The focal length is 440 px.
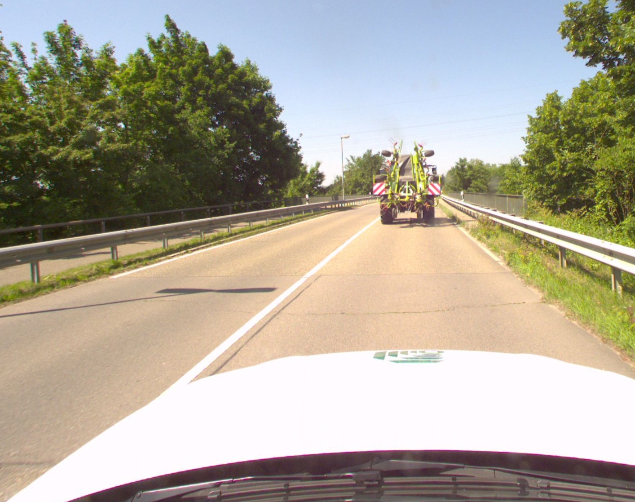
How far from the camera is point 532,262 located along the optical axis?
274 inches

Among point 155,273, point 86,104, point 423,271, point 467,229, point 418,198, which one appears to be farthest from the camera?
point 86,104

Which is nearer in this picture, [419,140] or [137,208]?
[419,140]

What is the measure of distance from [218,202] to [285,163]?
6.81m

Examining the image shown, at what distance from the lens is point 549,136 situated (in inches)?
684

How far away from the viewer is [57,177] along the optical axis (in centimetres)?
1644

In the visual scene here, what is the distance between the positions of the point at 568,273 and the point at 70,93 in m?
18.6

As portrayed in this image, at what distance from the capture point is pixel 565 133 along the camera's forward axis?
1572 cm

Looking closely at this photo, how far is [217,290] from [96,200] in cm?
1225

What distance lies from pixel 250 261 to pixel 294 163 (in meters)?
23.6

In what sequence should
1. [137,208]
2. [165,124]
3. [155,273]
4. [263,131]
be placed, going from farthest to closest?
[263,131] → [165,124] → [137,208] → [155,273]

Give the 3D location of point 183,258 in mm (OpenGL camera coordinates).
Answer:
(-2821, -105, -10539)

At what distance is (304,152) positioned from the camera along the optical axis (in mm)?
33308

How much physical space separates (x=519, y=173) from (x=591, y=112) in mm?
4138

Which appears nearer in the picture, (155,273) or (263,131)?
(155,273)

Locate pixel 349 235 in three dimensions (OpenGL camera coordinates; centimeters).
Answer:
(107, 47, -1383)

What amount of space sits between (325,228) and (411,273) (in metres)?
9.90

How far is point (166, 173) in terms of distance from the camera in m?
22.2

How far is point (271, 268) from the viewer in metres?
8.66

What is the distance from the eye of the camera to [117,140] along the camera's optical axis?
56.0ft

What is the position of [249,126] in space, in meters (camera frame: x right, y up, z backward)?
(-4.21, 7.98, -28.77)

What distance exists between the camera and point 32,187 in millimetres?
15960

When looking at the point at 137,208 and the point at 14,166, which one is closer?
the point at 14,166
